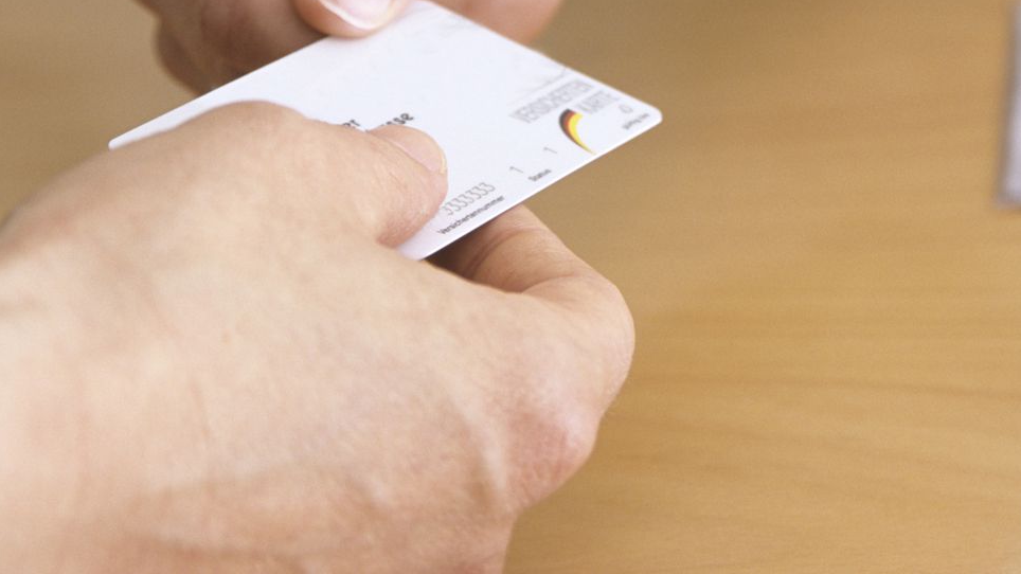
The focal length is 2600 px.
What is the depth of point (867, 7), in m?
0.617
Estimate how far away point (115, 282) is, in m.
0.351
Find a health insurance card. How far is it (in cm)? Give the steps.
Location: (449, 101)
Edge pixels: (115, 139), (655, 125)
Size in pixels = √((655 - 115)² + (139 - 125)²) = 540 px
Real size ≈ 9.3 cm
Distance from the camera = focal length × real size / size in pixels = 2600 × 9.3 / 540 = 44.8 cm
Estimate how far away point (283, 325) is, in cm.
35.8
